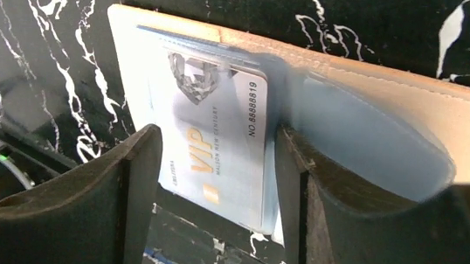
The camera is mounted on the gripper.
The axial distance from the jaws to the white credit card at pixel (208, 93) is 0.011 m.
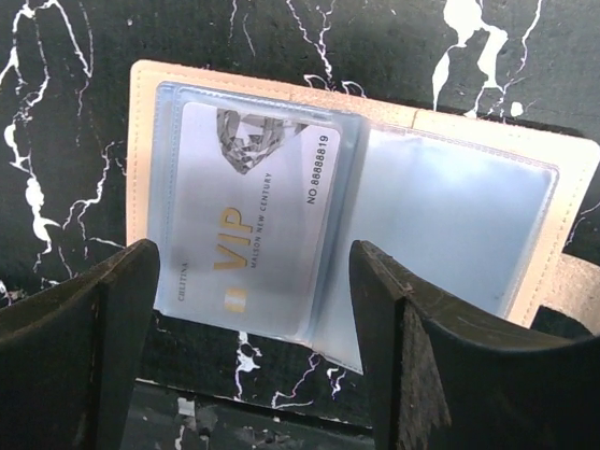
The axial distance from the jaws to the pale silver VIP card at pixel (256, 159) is 0.034 m.
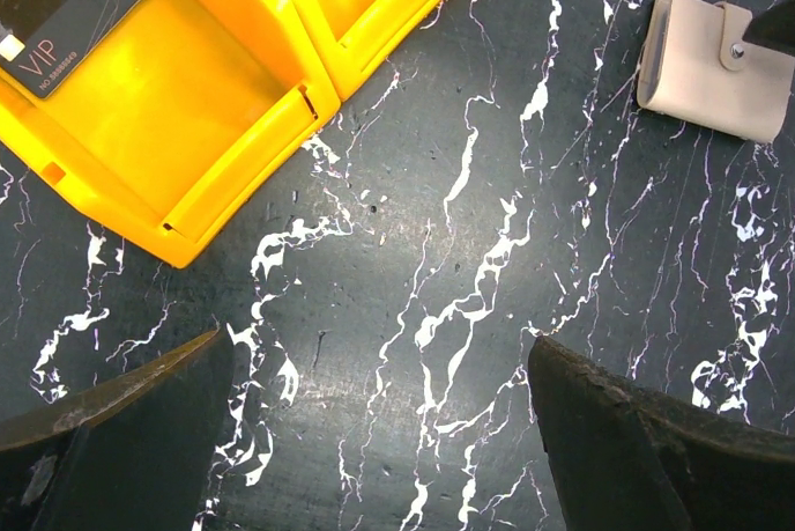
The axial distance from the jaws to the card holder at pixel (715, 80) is 0.228 m.
